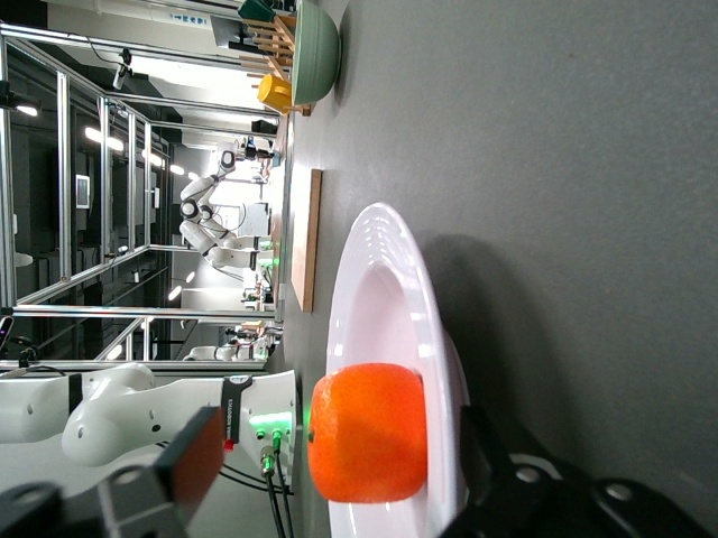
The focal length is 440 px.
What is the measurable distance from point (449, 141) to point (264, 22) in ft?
3.389

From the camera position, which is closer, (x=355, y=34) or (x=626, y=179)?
(x=626, y=179)

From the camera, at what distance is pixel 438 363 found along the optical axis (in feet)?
0.426

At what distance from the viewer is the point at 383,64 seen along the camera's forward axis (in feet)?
1.163

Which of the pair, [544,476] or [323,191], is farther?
[323,191]

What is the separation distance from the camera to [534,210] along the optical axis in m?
0.149

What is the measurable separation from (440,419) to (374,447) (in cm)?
7.1

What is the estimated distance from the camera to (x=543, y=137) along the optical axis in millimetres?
145

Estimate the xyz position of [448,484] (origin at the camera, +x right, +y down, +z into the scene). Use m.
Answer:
(0.024, 0.060, 0.120)

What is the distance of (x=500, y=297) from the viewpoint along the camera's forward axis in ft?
0.546

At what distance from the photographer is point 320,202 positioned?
0.691m

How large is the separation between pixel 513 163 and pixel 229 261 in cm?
269.2

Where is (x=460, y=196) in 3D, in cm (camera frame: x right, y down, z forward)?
(4.6, -3.5, 20.5)

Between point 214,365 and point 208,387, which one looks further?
point 214,365

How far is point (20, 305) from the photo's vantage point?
6.259ft

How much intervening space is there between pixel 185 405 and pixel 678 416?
2.713 ft

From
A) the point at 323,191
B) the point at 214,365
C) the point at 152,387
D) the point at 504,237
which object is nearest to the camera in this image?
the point at 504,237

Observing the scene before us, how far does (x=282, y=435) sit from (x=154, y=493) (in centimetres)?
74.9

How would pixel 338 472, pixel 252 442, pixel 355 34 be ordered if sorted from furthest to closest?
pixel 252 442 > pixel 355 34 > pixel 338 472

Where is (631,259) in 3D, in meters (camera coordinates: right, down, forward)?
(0.067, -0.003, 0.108)

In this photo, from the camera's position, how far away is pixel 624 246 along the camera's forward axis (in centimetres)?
11.1

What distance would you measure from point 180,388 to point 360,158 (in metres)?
0.613

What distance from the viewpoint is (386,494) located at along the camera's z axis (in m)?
0.193
